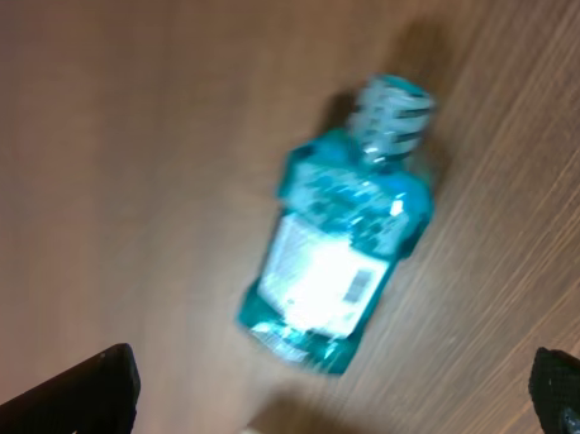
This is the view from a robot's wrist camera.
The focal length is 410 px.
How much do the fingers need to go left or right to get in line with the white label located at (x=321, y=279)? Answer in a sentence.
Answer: Measured sideways from the fingers, the position of the white label located at (x=321, y=279) is 1.2 centimetres to the left.
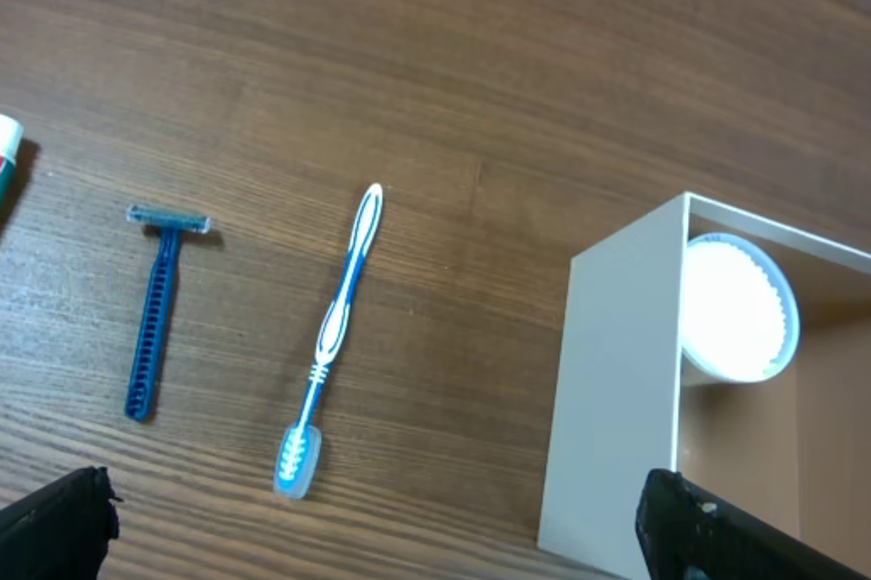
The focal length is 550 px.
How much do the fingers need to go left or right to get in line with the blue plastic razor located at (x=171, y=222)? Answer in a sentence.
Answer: Measured sideways from the fingers, the position of the blue plastic razor located at (x=171, y=222) is 11.2 centimetres to the left.
